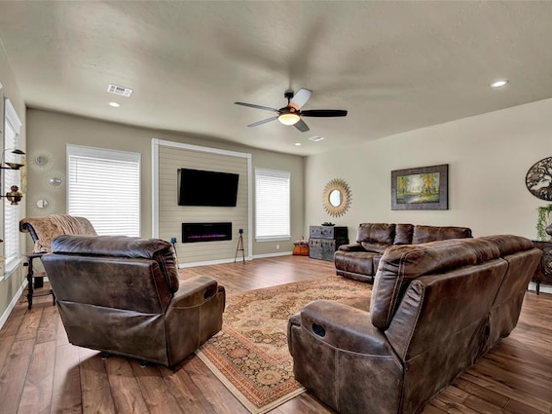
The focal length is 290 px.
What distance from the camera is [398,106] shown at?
459 cm

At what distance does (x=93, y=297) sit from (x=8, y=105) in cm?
259

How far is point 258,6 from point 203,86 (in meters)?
1.68

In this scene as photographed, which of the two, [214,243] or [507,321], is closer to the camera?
[507,321]

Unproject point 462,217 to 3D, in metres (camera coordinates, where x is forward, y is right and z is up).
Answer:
(5.22, 3.39, -0.19)

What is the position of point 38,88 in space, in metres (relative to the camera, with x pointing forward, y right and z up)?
(3.98, -3.19, 1.60)

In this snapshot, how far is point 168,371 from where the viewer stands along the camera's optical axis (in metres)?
2.20

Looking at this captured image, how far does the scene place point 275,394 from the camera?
6.30 feet

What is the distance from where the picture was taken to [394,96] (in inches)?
166

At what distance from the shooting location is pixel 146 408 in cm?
179

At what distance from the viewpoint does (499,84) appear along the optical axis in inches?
149

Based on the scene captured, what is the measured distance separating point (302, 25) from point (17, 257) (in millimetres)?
4678

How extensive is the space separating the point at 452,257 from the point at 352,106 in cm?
357

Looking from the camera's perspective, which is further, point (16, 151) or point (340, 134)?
point (340, 134)

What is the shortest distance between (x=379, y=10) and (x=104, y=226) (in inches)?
212

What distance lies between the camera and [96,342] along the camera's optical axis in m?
2.33

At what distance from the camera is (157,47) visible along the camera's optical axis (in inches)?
118

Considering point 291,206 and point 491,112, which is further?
point 291,206

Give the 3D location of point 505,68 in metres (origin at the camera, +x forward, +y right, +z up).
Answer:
(3.37, 2.70, 1.62)

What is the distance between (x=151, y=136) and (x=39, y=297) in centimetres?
334

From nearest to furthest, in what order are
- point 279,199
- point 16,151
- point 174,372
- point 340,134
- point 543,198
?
1. point 174,372
2. point 16,151
3. point 543,198
4. point 340,134
5. point 279,199

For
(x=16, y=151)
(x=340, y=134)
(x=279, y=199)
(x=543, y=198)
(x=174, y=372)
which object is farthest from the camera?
(x=279, y=199)

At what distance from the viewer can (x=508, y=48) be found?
2.96 metres
